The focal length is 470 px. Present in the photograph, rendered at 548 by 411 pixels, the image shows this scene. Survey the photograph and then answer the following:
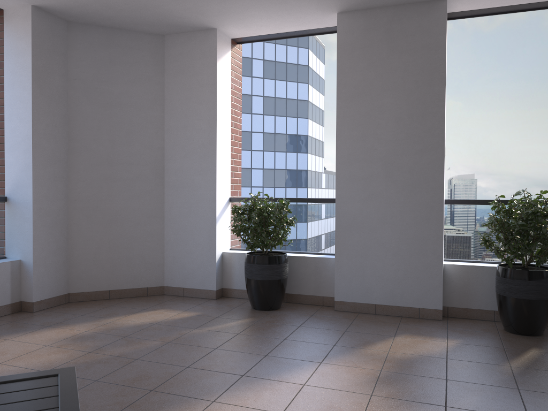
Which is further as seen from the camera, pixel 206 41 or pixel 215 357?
pixel 206 41

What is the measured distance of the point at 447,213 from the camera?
15.1ft

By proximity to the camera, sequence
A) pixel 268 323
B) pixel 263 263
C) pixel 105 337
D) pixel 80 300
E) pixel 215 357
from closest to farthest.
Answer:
pixel 215 357 < pixel 105 337 < pixel 268 323 < pixel 263 263 < pixel 80 300

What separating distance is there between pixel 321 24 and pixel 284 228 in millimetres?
2151

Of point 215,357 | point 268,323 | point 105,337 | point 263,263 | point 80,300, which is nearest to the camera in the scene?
point 215,357

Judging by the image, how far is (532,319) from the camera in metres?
3.81

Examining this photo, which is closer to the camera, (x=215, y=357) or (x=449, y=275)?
(x=215, y=357)

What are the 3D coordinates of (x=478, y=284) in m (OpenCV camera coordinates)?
(1.87, 0.73, 4.35)

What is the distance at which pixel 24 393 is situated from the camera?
160 centimetres

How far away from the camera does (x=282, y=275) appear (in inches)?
182

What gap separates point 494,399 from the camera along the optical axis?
2661 millimetres

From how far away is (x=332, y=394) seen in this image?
271 centimetres

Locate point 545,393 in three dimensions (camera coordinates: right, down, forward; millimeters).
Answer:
(1575, 1088, 2752)

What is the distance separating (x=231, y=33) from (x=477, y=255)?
11.3ft

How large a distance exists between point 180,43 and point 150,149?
121cm

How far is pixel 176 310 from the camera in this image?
463 cm

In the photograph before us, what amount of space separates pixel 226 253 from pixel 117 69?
7.52ft

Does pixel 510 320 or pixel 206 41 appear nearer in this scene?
pixel 510 320

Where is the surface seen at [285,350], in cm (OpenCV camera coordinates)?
(8, 106, 348)

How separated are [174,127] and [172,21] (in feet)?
3.60

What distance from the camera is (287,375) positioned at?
299 cm

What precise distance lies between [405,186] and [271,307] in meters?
1.73

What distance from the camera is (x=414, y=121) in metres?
4.37
